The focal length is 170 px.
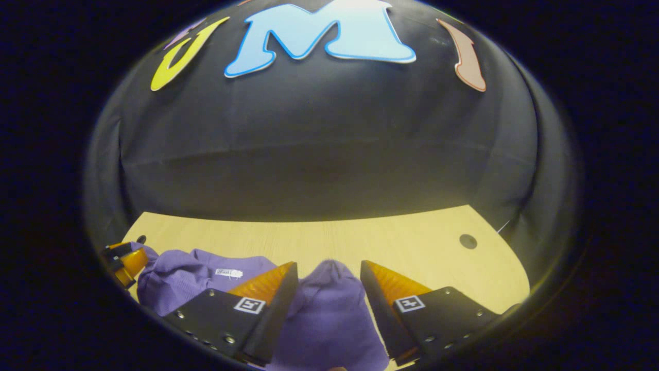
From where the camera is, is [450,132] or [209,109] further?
[450,132]

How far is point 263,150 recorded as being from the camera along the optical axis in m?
0.271

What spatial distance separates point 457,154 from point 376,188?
0.728ft

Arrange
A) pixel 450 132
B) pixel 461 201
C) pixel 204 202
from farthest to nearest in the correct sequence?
pixel 461 201
pixel 204 202
pixel 450 132

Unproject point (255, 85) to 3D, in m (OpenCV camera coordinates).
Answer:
(-0.131, -0.207, 0.211)

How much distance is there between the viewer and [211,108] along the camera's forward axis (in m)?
0.223

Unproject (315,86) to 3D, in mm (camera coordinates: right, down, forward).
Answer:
(-24, -189, 219)

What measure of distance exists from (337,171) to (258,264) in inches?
8.78

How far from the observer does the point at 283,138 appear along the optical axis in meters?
0.262

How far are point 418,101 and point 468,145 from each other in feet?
0.599

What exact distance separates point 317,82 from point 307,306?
36.9 centimetres

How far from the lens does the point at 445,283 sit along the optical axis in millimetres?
180

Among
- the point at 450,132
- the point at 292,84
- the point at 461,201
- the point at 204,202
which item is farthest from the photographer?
the point at 461,201

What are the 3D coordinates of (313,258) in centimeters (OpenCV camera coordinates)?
(-2.8, 12.9, 25.0)

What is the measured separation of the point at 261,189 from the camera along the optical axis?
30.9 cm

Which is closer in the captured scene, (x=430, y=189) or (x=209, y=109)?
(x=209, y=109)

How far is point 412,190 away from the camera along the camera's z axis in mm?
328

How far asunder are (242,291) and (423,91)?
0.385 metres

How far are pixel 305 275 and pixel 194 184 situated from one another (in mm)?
339

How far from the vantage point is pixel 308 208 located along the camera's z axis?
33.7cm

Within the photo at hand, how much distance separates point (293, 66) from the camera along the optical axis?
0.198 meters

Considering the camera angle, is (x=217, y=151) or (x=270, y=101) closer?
(x=270, y=101)

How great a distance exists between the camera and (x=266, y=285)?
0.286 ft
